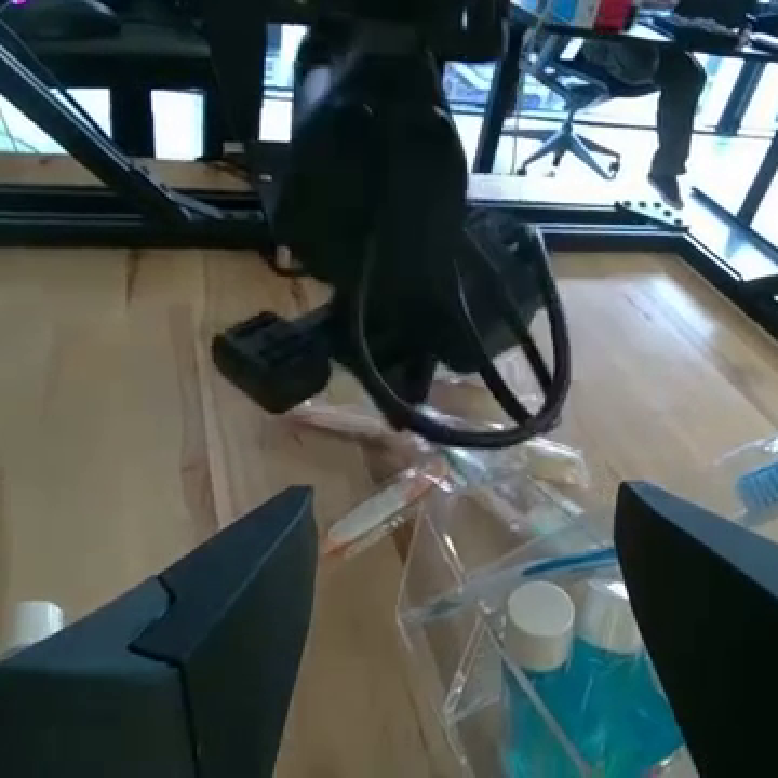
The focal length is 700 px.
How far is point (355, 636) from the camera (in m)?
0.316
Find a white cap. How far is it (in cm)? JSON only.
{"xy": [539, 636], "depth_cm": 22.9}
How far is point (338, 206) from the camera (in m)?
0.232
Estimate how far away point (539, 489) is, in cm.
41.2
